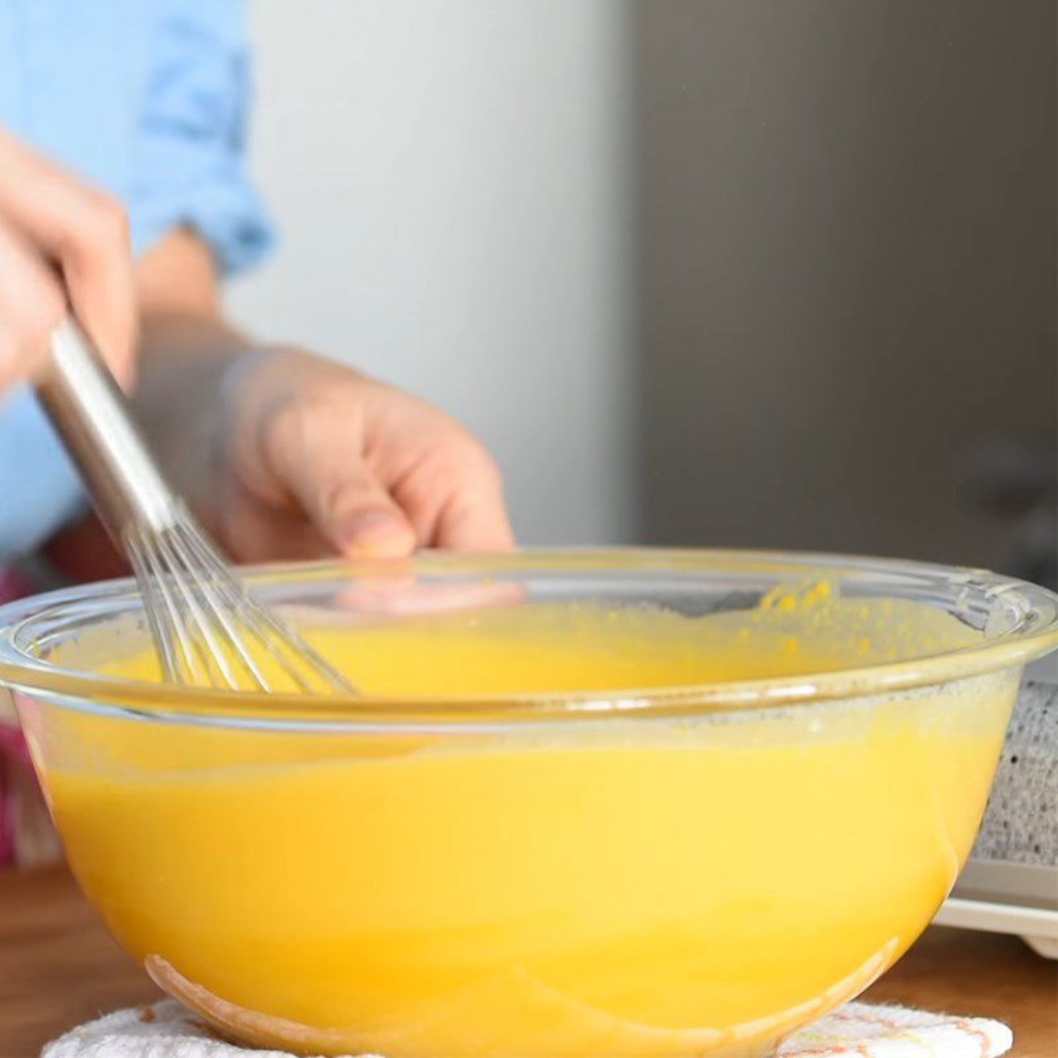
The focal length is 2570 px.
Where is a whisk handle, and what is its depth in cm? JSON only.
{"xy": [102, 435], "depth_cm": 70.7}
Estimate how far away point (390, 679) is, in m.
0.759
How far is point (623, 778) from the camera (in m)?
0.568
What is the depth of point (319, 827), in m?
0.574
